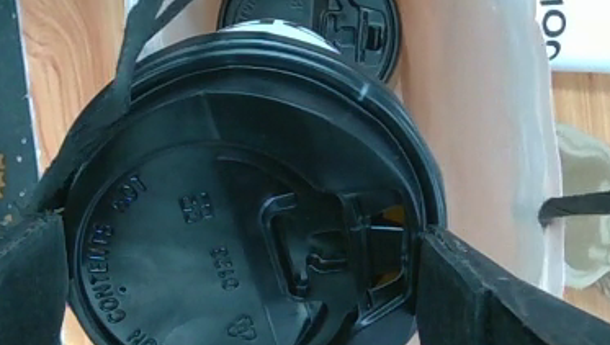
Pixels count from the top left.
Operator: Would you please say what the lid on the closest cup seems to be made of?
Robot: Plastic
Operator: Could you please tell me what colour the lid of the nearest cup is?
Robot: Black
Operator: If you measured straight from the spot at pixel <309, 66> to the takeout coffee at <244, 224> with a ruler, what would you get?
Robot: 3 centimetres
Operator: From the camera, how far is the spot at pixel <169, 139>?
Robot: 13 centimetres
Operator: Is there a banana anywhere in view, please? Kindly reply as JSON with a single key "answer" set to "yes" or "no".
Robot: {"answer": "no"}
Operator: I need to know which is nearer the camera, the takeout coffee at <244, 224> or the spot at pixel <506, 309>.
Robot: the spot at pixel <506, 309>
